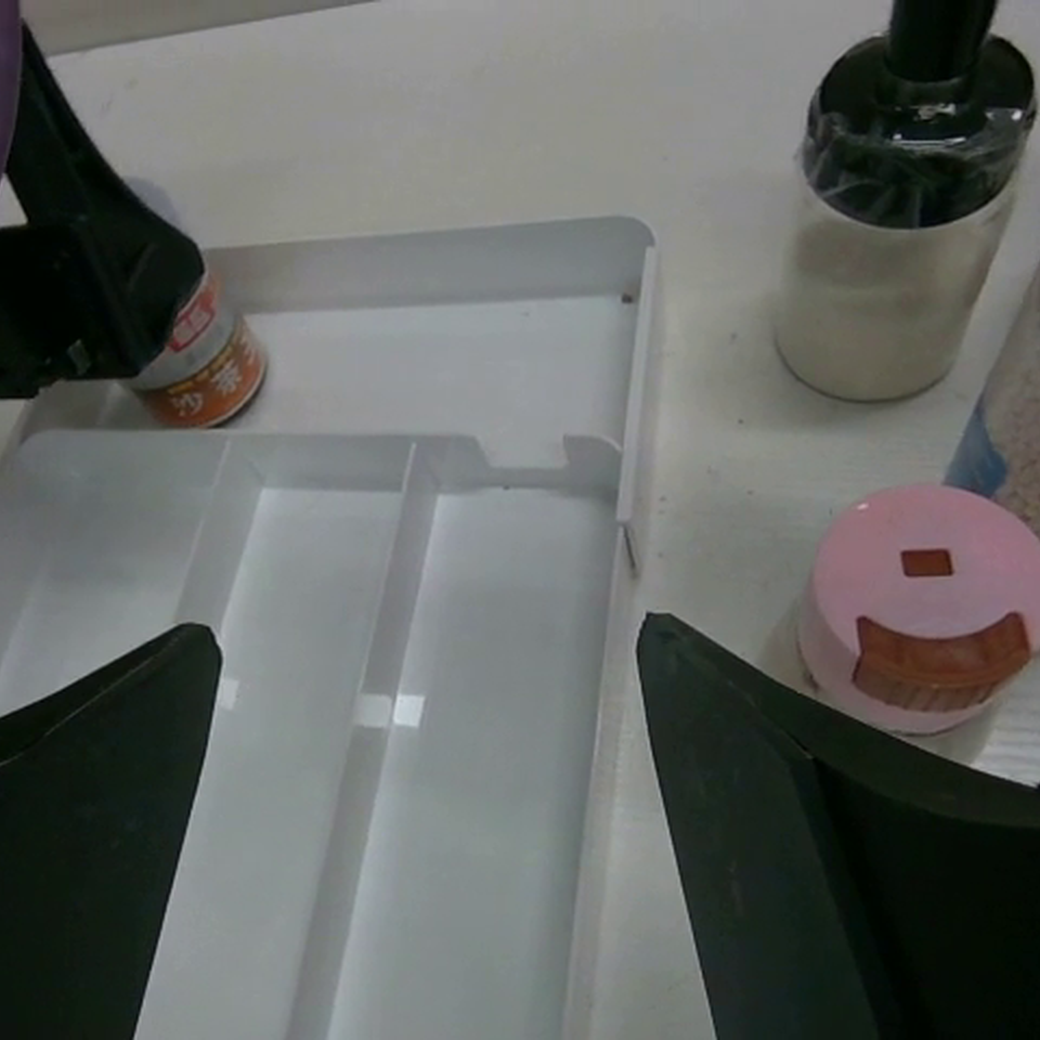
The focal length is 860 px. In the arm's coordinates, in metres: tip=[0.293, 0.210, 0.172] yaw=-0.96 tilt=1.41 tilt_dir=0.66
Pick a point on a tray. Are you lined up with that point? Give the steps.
Tray: at (410, 718)
Spot straight below the gripper: (572, 814)
Offset right in the picture ~ -0.055 m
Offset up in the picture ~ 0.037 m
Picture right, in the arm's axes = (cos(yaw), sin(yaw)) = (cos(-0.96), sin(-0.96)) = (0.574, -0.819)
Picture up, in the arm's axes = (-sin(yaw), cos(yaw)) = (0.819, 0.574)
Move = offset right * picture right + offset up * picture up = -0.055 * (0.574, -0.819) + 0.037 * (0.819, 0.574) = (-0.001, 0.066) m
Target = tip + move = (0.293, 0.210) + (-0.001, 0.066) = (0.292, 0.276) m
Length of the move = sqrt((-0.001)**2 + 0.066**2) = 0.066 m
Lined up (within 0.02 m)? 0.066 >= 0.02, so no
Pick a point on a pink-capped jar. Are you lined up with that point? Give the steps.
Pink-capped jar: at (928, 609)
Spot straight below the gripper: (572, 814)
Offset right in the picture ~ 0.093 m
Offset up in the picture ~ 0.014 m
Picture right, in the arm's axes = (cos(yaw), sin(yaw)) = (cos(-0.96), sin(-0.96)) = (0.574, -0.819)
Picture up, in the arm's axes = (-sin(yaw), cos(yaw)) = (0.819, 0.574)
Move = offset right * picture right + offset up * picture up = 0.093 * (0.574, -0.819) + 0.014 * (0.819, 0.574) = (0.065, -0.068) m
Target = tip + move = (0.293, 0.210) + (0.065, -0.068) = (0.358, 0.142) m
Length of the move = sqrt(0.065**2 + (-0.068)**2) = 0.094 m
Lined up (within 0.02 m)? 0.094 >= 0.02, so no
